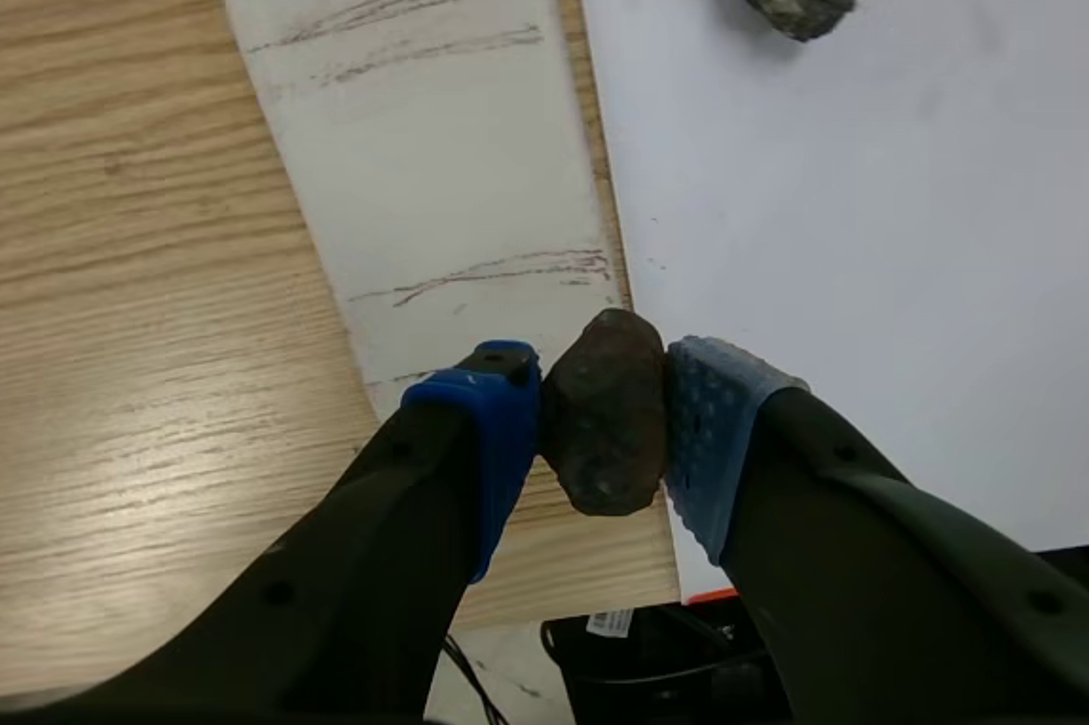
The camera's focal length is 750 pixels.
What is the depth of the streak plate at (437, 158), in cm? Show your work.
True size: about 6.1 cm
Edge pixels: (300, 201), (577, 114)
Apparent size = sqrt((577 - 300)^2 + (201 - 114)^2) = 290 px
Distance from the camera = focal length * true size / apparent size = 750 * 6.1 / 290 = 15.8 cm
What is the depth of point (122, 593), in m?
0.226
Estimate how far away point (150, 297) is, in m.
0.183
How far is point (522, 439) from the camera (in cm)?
13.1
